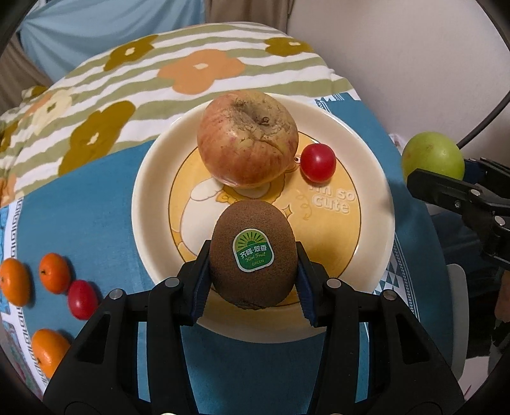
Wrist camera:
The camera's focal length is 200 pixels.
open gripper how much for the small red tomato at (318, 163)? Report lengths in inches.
1.2 inches.
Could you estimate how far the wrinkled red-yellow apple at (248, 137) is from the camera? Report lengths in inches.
4.1 inches.
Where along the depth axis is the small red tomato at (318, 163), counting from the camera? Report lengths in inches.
5.8 inches.
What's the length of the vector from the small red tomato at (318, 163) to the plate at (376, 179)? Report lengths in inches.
2.2 inches.
